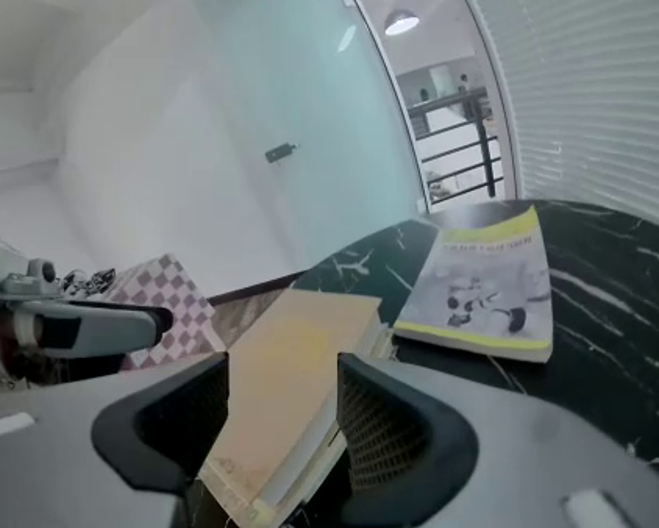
Query: Depth check: is pixel <381, 250> in front of pixel <277, 203> from the camera's point of view? Write 1 for yes and 0 for no.
Result: 1
Query: In this picture, how far from the camera is pixel <150, 199>? Measure in meters.
Result: 1.47 metres
Query: How far away does pixel <367, 75> sit from the point where this was shot? Measure in meters.
Result: 1.19 metres
